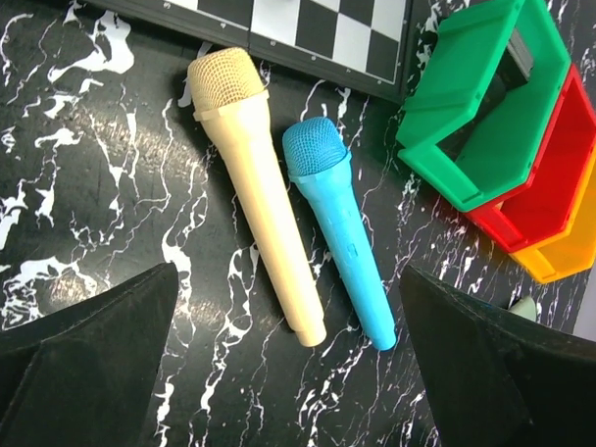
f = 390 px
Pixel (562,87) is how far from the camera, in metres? 0.388 metres
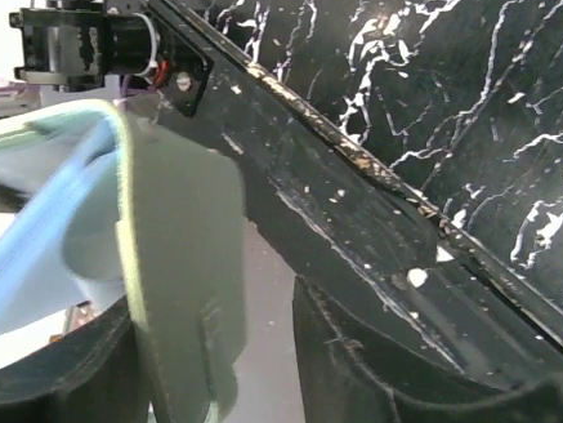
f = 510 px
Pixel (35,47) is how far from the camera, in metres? 0.441 metres
